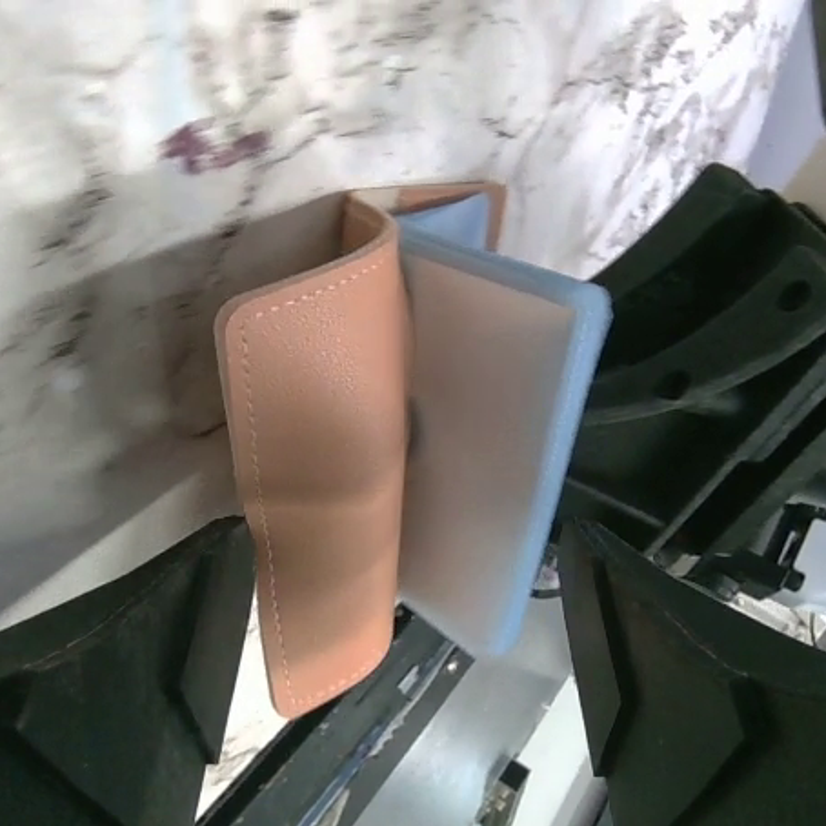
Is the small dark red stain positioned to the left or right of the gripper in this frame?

Left.

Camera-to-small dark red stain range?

12.7 cm.

